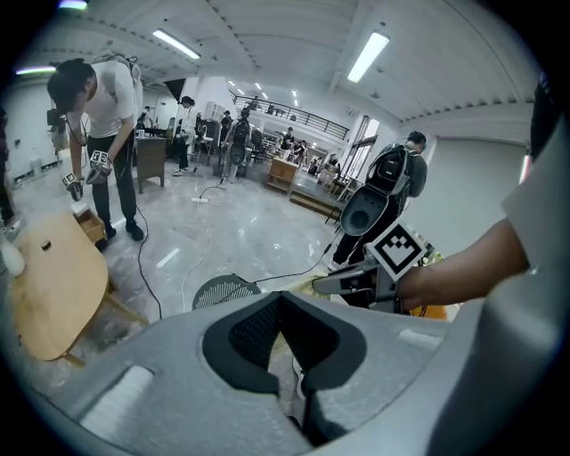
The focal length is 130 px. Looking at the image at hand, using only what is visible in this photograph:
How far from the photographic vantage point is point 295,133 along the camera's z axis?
13.493 ft

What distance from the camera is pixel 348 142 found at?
3.988 metres

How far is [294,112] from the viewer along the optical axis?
381.3 centimetres

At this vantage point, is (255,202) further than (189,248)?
Yes

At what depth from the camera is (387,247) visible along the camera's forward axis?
161 mm

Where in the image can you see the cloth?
(280,343)

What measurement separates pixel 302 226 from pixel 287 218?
0.931ft

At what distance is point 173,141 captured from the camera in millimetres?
2716

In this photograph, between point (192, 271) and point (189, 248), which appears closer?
point (192, 271)

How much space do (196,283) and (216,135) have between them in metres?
4.247

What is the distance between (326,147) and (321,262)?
4.398 metres

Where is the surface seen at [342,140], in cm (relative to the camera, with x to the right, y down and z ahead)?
(212.5, -303.9, 407.8)

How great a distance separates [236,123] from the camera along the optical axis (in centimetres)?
215.5

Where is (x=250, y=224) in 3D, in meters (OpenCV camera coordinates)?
(-0.412, -0.011, 1.711)

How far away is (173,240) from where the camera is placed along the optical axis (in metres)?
1.060

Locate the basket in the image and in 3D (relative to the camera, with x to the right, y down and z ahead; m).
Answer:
(223, 290), at (-0.350, 0.385, 0.711)

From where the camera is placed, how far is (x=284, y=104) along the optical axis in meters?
3.709

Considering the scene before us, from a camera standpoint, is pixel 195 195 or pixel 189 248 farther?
pixel 195 195

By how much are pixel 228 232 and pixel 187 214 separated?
595mm
